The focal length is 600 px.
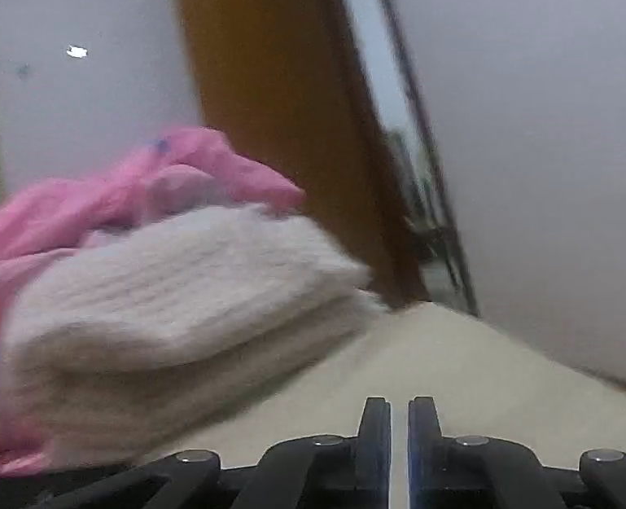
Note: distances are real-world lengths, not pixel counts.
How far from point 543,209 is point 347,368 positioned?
1.31 m

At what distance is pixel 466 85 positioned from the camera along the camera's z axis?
1668 millimetres

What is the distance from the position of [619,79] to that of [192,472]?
47.68 inches

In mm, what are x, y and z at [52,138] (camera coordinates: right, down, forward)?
(-1180, -517, 2527)

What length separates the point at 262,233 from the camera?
0.39 meters

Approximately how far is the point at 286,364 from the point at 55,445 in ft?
0.49

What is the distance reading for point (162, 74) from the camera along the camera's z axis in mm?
2609

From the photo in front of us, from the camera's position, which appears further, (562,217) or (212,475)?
(562,217)

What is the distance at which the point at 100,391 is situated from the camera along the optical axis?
33.6cm

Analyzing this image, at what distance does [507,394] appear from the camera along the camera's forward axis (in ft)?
0.71

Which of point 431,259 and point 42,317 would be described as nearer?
point 42,317

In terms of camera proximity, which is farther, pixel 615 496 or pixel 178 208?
pixel 178 208

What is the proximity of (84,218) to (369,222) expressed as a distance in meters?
1.94

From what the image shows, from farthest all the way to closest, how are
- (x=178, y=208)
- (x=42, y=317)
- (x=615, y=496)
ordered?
(x=178, y=208)
(x=42, y=317)
(x=615, y=496)

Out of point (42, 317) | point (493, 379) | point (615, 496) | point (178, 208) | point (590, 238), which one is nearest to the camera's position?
point (615, 496)

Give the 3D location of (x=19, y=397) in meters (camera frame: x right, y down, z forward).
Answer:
(-0.170, 0.079, 0.313)

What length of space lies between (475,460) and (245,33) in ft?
8.48

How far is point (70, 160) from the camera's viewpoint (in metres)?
2.55

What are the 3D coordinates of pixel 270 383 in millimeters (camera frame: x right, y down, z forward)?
(-25, 74, 347)

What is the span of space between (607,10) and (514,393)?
1.08m

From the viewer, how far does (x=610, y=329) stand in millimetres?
1332

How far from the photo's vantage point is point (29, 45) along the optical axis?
2.48 meters

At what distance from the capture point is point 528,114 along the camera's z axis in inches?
55.62
